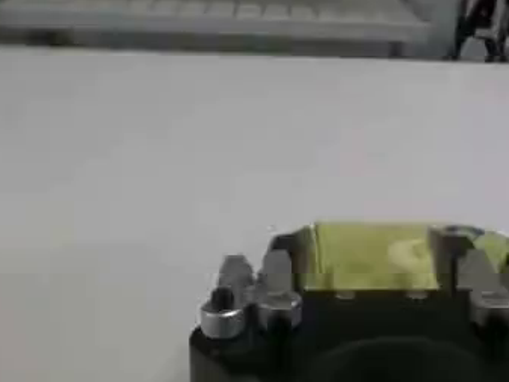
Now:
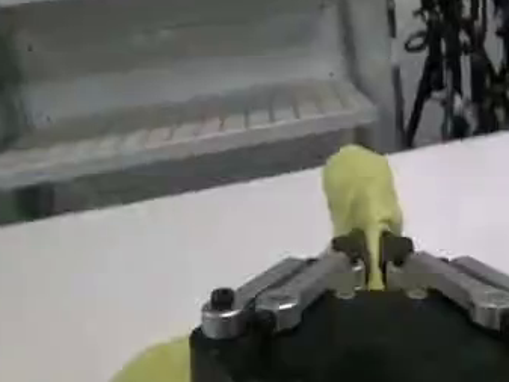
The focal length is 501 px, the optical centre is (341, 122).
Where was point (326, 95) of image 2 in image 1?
[372, 6]
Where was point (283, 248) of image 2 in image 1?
[359, 128]
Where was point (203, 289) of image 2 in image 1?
[274, 149]
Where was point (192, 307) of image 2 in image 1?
[264, 164]
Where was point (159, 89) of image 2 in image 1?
out of view
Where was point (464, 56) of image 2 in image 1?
out of view
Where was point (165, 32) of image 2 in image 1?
out of view
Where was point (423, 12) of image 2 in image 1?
out of view
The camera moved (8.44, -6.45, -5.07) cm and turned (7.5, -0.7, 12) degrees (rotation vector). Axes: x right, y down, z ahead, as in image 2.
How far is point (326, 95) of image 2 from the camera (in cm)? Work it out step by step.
Same point in image 1: (372, 6)
Lens distortion: small
Corrected for the turn = (372, 6) rotated by (-7.5, 0.7, -12) degrees = (360, 69)
Parallax in x = 360 - 326 = 34 px
Pixels from centre = 360 - 341 = 19 px
Depth = (focal length × move right - pixels from centre × move ahead) / parallax = (501 × 8.44 - 19 × (-5.07)) / 34 = (4228.44 - (-96.33)) / 34 = 4324.77 / 34 = 127.2 cm
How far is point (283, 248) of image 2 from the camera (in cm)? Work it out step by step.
Same point in image 1: (359, 128)
Lens distortion: small
Corrected for the turn = (359, 128) rotated by (-7.5, 0.7, -12) degrees = (373, 189)
Parallax in x = 373 - 283 = 90 px
Pixels from centre = 373 - 341 = 32 px
Depth = (focal length × move right - pixels from centre × move ahead) / parallax = (501 × 8.44 - 32 × (-5.07)) / 90 = (4228.44 - (-162.24)) / 90 = 4390.68 / 90 = 48.8 cm
